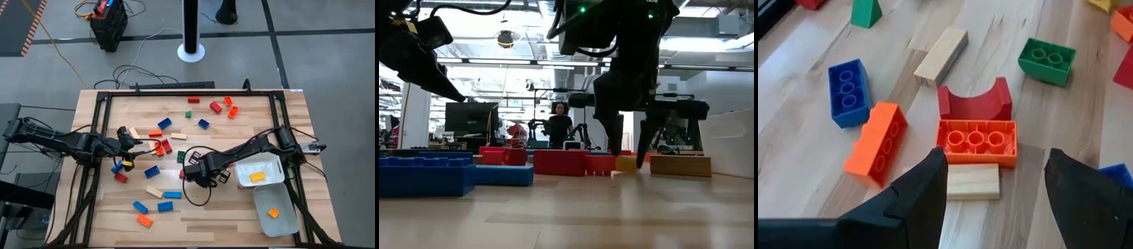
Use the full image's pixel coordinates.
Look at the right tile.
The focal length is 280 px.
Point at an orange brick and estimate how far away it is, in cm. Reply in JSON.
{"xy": [977, 141], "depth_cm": 22.5}
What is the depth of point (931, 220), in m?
0.078
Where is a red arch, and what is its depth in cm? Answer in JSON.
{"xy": [974, 100], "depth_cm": 25.8}
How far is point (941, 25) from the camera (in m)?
0.330
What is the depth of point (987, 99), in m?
0.250
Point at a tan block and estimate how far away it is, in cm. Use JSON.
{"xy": [973, 183], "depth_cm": 20.7}
